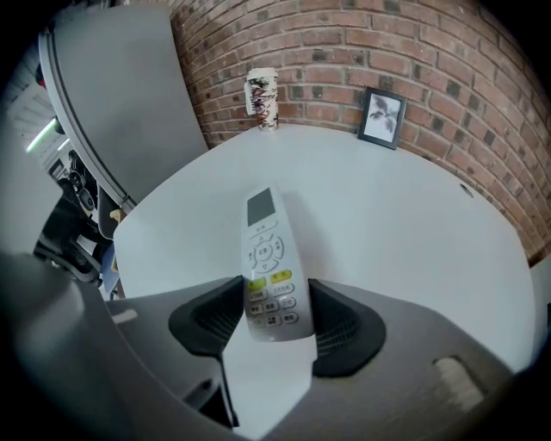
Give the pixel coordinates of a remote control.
(268, 258)
